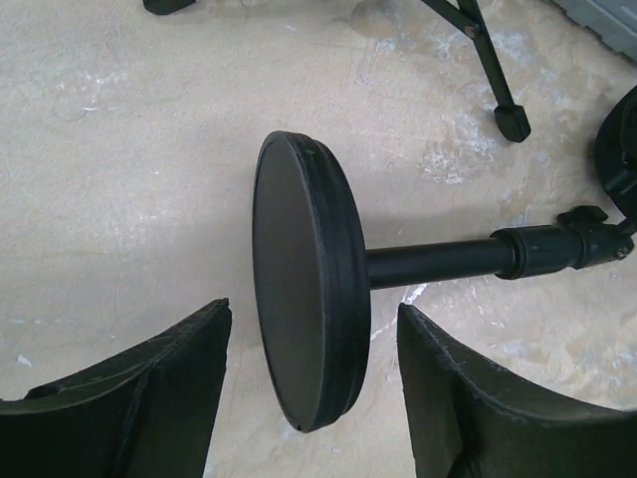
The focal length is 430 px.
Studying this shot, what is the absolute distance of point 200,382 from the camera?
0.116m

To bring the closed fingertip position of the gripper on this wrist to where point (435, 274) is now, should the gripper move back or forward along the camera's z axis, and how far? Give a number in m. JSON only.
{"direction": "forward", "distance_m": 0.033}

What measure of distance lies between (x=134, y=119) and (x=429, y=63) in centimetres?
15.2

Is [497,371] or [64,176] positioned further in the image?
[64,176]

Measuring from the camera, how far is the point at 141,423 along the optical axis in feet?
0.264

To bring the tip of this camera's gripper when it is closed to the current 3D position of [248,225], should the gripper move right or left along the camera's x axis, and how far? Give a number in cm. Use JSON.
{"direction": "left", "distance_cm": 3.4}

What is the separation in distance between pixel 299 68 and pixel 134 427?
185mm

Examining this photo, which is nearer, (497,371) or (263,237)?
(497,371)

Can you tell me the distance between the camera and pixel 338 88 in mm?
220

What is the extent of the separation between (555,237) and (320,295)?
0.456 feet

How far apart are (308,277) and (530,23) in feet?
0.677

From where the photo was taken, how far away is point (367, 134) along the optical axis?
22.3 centimetres

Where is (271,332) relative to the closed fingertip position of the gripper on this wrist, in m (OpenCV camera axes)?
(-0.019, 0.015, 0.038)

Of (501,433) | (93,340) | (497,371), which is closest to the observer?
(501,433)

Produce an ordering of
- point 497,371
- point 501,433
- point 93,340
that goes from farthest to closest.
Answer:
point 93,340 > point 497,371 > point 501,433

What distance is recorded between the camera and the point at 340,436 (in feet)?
0.750

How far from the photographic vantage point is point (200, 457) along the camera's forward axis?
4.58 inches

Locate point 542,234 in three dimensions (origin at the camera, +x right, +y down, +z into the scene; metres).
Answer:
(0.106, -0.002, 0.197)

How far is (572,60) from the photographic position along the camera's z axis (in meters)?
0.235

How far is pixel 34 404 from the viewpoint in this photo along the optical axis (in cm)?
6.6

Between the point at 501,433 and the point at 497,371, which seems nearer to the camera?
the point at 501,433

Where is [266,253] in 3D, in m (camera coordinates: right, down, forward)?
(-0.022, 0.006, 0.185)

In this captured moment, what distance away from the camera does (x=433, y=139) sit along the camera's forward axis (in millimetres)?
227

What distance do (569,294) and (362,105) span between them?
0.530 ft

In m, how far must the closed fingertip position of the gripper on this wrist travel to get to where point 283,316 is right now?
0.019

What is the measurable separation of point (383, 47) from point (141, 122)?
0.127m

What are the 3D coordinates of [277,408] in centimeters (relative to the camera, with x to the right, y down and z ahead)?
(-2.1, 8.9, 22.4)
